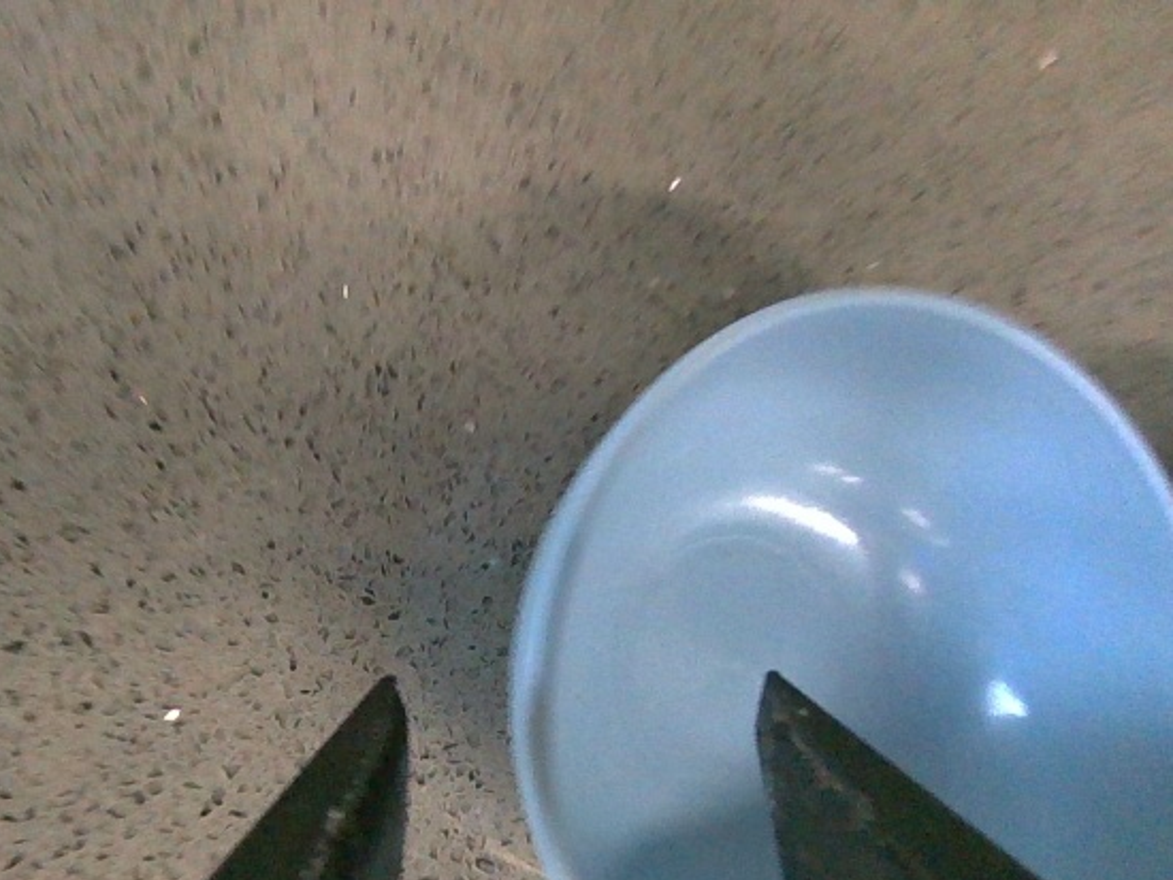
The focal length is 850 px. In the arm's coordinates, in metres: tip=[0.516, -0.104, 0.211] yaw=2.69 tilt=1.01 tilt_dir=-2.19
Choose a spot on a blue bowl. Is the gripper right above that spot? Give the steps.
Blue bowl: at (871, 499)
Where the gripper would land: (416, 805)
Error right in the picture ≈ 0.092 m
Error up in the picture ≈ 0.066 m
Picture right, in the arm's axes = (cos(yaw), sin(yaw)) = (cos(2.69), sin(2.69)) = (-0.900, 0.436)
Picture up, in the arm's axes = (-sin(yaw), cos(yaw)) = (-0.436, -0.900)
Move = error right · picture right + error up · picture up = 0.092 · (-0.900, 0.436) + 0.066 · (-0.436, -0.900) = (-0.112, -0.019) m
Goal = tip + move = (0.516, -0.104) + (-0.112, -0.019) = (0.404, -0.123) m
Distance to move = √((-0.112)² + (-0.019)²) = 0.114 m
Lined up (within 0.02 m)? 0.114 ≥ 0.02, so no
